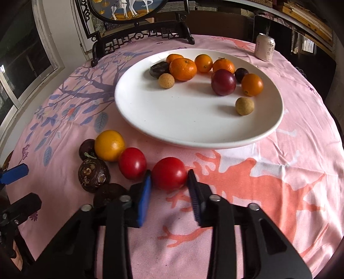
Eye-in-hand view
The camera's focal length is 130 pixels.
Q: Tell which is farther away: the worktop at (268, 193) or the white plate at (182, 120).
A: the white plate
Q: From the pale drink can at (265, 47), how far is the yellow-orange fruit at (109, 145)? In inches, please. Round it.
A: roughly 18 in
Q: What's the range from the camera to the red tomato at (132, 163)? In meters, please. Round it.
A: roughly 0.12 m
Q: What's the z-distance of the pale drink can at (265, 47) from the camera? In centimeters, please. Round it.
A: roughly 24 cm
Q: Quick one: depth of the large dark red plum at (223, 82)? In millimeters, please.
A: roughly 159 mm
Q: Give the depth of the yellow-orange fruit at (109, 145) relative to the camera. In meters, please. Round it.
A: roughly 0.13 m
